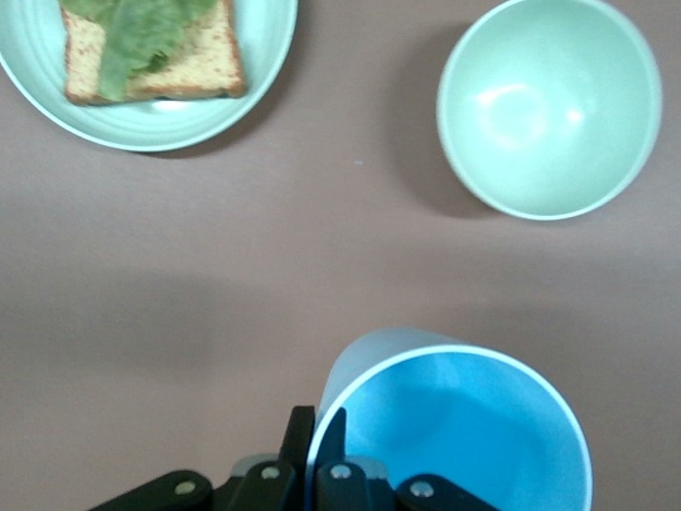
<question>For pixel (x=101, y=353) and the cup wall located at (x=458, y=444), which is farther from the camera?</question>
<answer>pixel (x=101, y=353)</answer>
<question>For pixel (x=226, y=469) and pixel (x=463, y=49), which is farther from the camera?</question>
<answer>pixel (x=226, y=469)</answer>
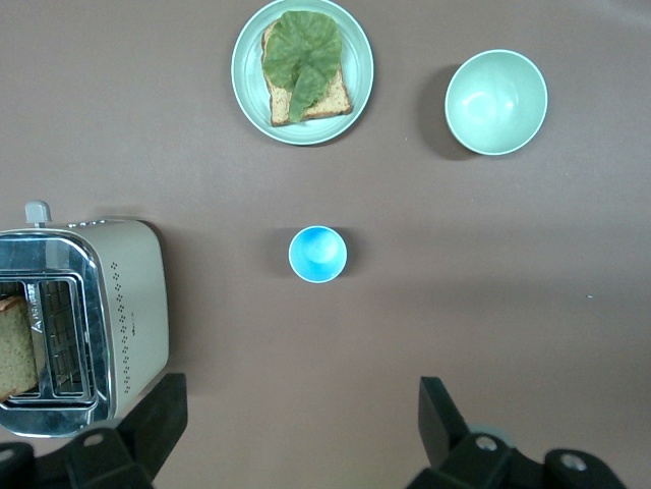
<question>For the toaster located at (x=81, y=327) and pixel (x=439, y=104), which is farther from the camera?</question>
<answer>pixel (x=439, y=104)</answer>
<question>For pixel (x=32, y=312) and pixel (x=21, y=223), which is farther from the camera?</question>
<answer>pixel (x=21, y=223)</answer>
